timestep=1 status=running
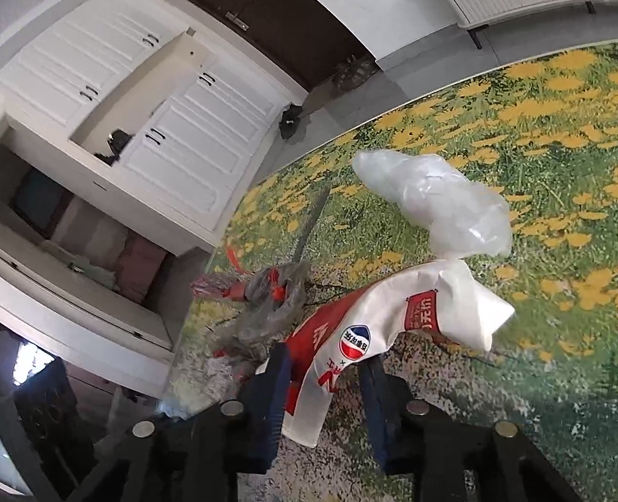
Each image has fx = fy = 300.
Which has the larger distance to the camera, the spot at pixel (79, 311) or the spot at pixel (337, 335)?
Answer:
The spot at pixel (79, 311) is more distant.
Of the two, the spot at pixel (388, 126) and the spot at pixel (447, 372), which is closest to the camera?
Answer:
Pretty sure it's the spot at pixel (447, 372).
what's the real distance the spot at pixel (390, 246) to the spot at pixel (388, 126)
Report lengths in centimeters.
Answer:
Approximately 13.1 cm.
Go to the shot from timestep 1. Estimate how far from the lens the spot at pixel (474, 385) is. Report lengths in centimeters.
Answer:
Approximately 8.9 cm.
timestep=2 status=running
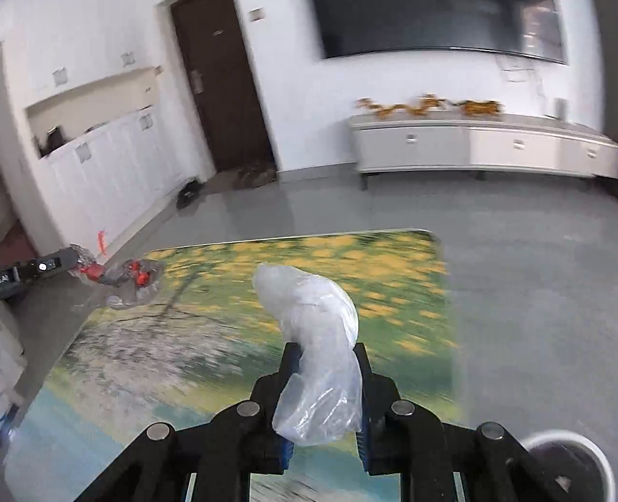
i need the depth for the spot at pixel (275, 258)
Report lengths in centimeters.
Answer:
It's roughly 44.8 cm from the lens.
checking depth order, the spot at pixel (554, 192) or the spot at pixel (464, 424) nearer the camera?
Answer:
The closer one is the spot at pixel (464, 424).
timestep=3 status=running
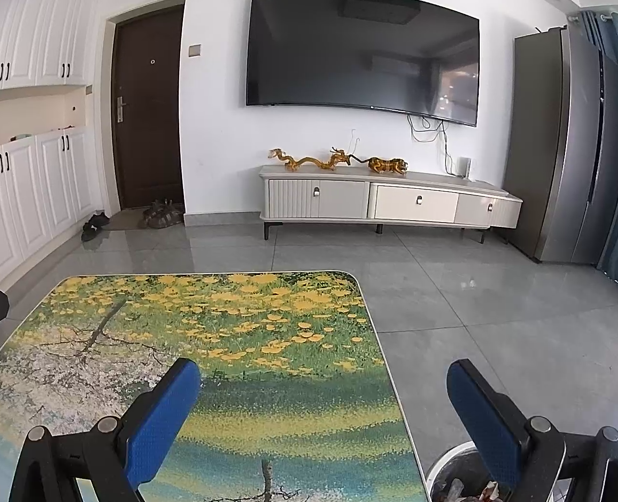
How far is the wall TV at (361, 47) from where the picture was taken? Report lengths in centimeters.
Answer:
Close to 152.8 cm.
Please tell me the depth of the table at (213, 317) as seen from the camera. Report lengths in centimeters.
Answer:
Its depth is about 38.1 cm.
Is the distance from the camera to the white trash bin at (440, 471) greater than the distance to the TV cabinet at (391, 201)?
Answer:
no
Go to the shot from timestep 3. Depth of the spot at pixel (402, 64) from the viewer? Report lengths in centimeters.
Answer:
The spot at pixel (402, 64) sits about 157.9 cm away.
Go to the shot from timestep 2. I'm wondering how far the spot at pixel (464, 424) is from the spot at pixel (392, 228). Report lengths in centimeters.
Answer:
Straight line: 118.1 cm.
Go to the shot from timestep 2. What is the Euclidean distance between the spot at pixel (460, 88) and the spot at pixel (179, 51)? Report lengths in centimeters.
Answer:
Best guess: 248.7 cm.
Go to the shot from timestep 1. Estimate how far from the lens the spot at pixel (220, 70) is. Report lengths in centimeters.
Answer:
About 209.6 cm from the camera.
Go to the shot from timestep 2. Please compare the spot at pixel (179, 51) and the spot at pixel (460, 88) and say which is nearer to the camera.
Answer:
The spot at pixel (460, 88).
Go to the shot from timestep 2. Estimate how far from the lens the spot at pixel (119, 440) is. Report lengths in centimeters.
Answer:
I'd estimate 22.4 cm.
